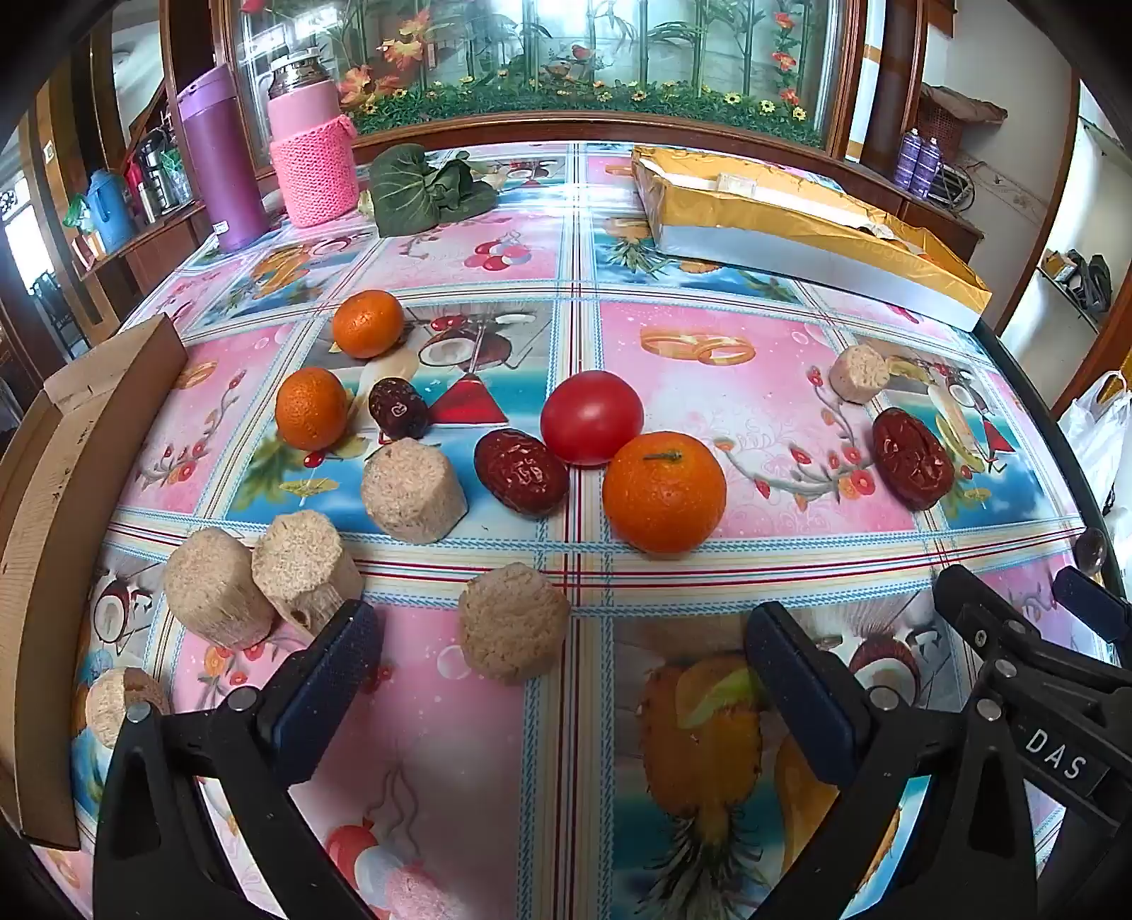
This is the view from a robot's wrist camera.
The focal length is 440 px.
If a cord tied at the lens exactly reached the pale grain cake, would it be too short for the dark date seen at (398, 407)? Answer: yes
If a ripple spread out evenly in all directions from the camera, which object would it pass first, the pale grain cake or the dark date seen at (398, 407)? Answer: the pale grain cake
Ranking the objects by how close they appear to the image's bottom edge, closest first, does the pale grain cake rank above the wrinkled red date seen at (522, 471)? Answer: yes
